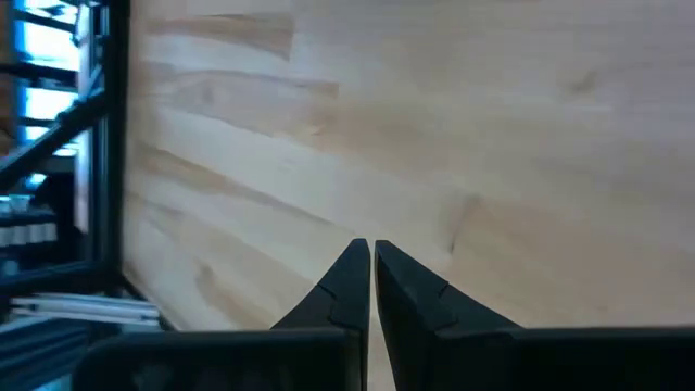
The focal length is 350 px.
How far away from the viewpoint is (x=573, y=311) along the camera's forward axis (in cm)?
15.2

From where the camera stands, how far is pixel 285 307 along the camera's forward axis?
266 mm

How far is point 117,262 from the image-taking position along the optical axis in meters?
0.45

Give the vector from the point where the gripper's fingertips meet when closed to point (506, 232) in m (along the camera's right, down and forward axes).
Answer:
(0.064, -0.001, 0.057)

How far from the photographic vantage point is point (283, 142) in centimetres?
25.3

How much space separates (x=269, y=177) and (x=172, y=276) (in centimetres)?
19.5

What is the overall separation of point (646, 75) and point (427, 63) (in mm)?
91

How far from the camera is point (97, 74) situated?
1.294 ft

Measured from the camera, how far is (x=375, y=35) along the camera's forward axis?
0.656 ft

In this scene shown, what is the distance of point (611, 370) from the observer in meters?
0.04

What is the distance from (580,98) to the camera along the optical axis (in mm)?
143

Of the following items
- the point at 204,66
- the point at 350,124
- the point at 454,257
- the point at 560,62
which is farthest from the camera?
the point at 204,66

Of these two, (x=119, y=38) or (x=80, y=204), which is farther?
(x=80, y=204)

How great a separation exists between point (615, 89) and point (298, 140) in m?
0.18

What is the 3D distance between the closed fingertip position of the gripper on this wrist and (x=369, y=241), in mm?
105

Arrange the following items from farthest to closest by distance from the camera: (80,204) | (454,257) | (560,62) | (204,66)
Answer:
(80,204)
(204,66)
(454,257)
(560,62)

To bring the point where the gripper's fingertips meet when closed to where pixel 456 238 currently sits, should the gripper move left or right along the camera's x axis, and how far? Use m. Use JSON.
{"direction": "right", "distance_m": 0.045}

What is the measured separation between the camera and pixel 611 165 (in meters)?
0.14

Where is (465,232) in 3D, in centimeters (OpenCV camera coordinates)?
(5.9, 1.9, 17.8)

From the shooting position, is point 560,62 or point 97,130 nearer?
point 560,62

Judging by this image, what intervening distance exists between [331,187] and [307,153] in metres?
0.03

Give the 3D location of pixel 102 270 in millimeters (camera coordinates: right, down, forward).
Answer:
(-313, 96, 445)

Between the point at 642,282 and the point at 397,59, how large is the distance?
0.494ft

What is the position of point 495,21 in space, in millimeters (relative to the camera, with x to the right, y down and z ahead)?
(68, -80, 160)

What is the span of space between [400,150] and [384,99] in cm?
3.1

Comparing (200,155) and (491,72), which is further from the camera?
(200,155)

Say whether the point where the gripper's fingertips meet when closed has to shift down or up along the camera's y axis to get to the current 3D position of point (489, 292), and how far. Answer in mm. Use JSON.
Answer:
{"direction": "down", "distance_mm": 29}
